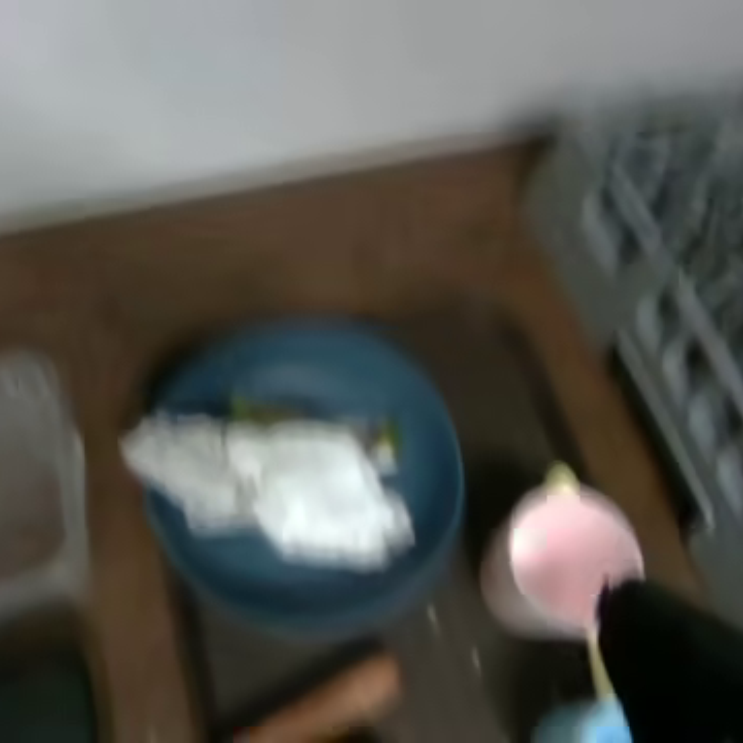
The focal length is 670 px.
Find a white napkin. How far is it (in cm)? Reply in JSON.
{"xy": [279, 477], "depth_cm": 40.6}
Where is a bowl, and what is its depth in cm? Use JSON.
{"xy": [316, 368], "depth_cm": 48.0}
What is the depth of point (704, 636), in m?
0.072
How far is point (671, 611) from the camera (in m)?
0.078
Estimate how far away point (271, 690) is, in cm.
40.8
